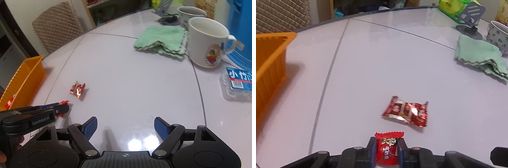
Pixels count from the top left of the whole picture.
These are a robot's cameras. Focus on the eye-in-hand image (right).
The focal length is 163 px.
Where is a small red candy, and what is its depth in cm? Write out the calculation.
Pixel: (387, 148)
Edges: (389, 131), (390, 166)
Span in the image = √((390 - 389)² + (166 - 131)²) = 35 px
Real span ≈ 3.3 cm
Depth = focal length × real span / span in the image = 163 × 3.3 / 35 = 15.4 cm
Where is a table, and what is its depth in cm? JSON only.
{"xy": [383, 55], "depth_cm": 28.7}
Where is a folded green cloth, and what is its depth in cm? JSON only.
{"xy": [480, 57], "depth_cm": 27.5}
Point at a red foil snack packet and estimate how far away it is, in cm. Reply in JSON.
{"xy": [406, 112], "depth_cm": 19.5}
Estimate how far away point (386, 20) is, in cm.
39.4
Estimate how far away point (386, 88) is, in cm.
23.4
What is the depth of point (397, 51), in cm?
29.7
